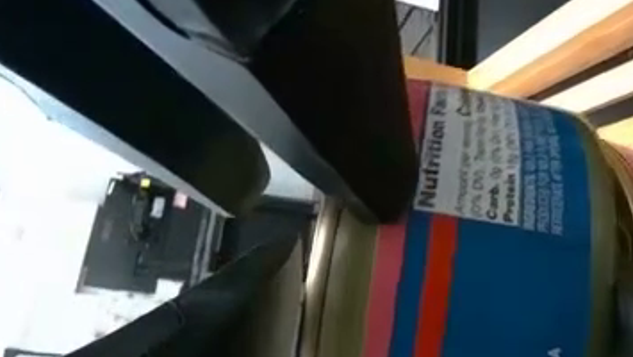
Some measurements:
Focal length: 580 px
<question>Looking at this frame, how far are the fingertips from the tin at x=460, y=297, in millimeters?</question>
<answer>28 mm.</answer>
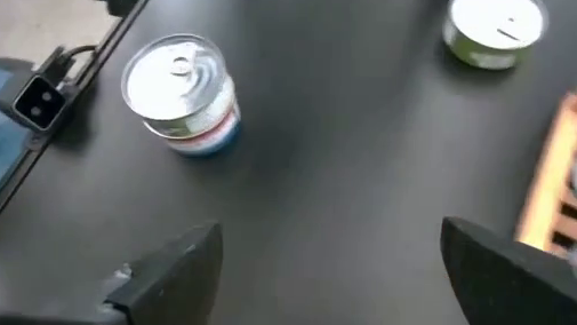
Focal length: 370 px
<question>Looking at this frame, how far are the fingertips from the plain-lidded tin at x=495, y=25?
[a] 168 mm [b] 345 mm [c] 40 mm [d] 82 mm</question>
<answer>[b]</answer>
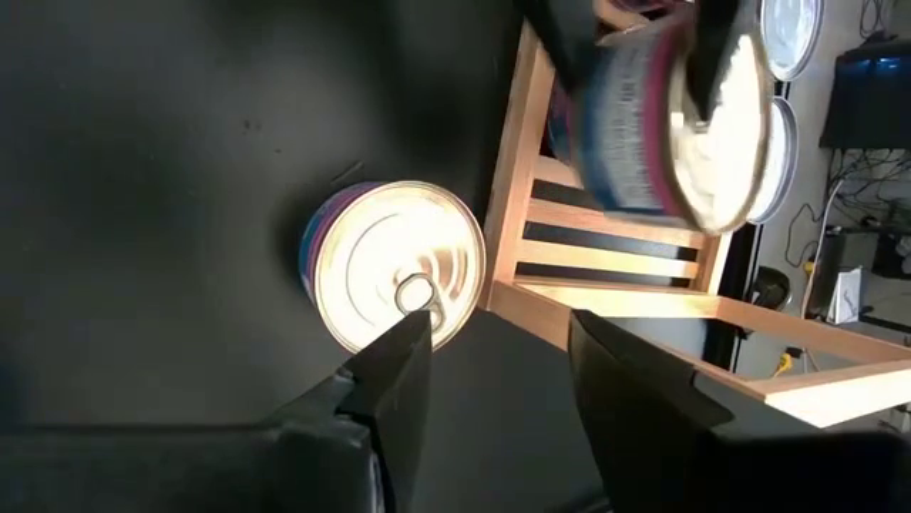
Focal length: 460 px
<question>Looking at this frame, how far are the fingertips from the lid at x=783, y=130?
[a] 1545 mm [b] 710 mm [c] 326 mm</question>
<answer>[c]</answer>
